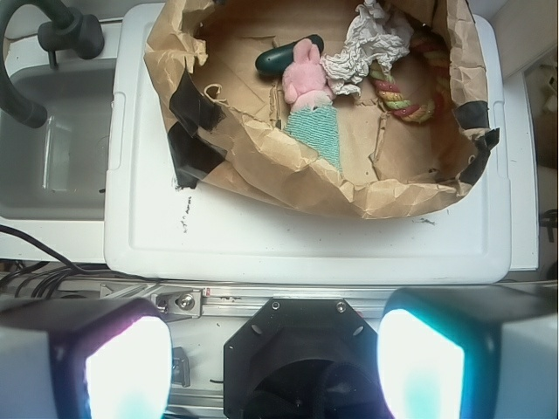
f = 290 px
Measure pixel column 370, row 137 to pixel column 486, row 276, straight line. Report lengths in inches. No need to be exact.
The Euclidean distance from pixel column 370, row 137 to pixel column 486, row 276 measures 7 in.
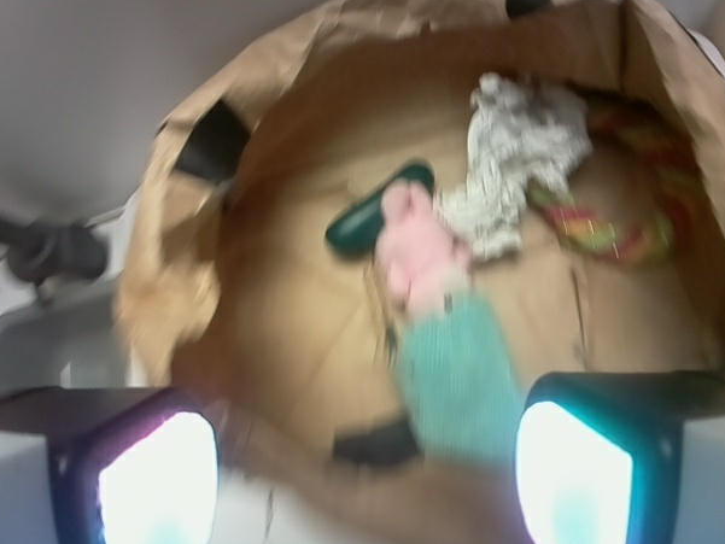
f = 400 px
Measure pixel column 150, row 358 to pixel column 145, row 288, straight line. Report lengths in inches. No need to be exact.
The Euclidean distance from pixel column 150, row 358 to pixel column 145, row 288 measures 1 in.
